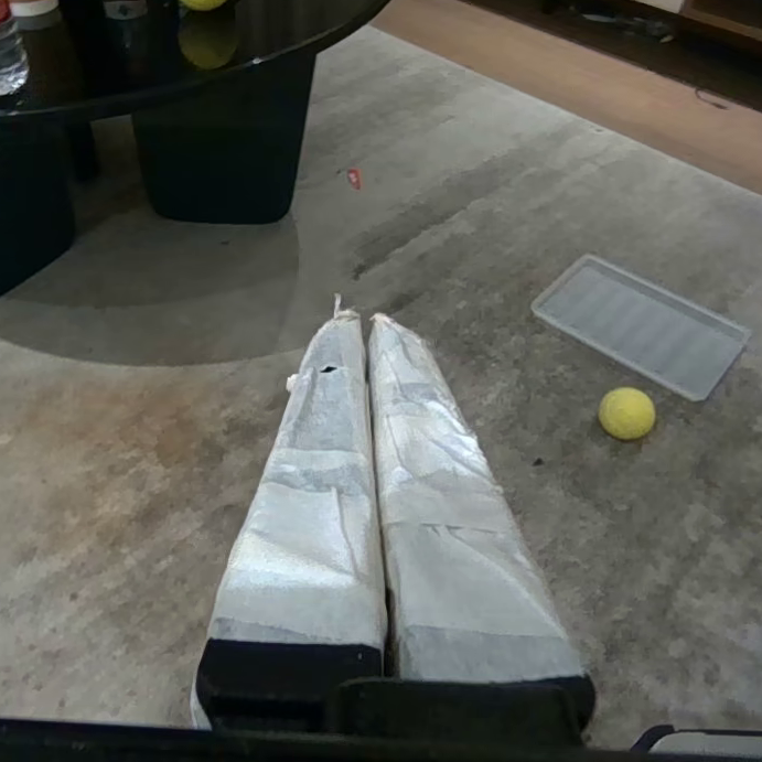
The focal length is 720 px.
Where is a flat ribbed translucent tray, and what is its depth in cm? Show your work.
Pixel: (637, 325)
Opposite edges: (554, 282), (727, 369)
Apparent span = sqrt((727 - 554)**2 + (369 - 282)**2) = 194 px
Physical span ~ 27.2 cm
Distance = focal length * physical span / apparent span = 720 * 27.2 / 194 = 100.9 cm
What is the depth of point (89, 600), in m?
0.784
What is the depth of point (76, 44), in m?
0.739
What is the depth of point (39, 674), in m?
0.733
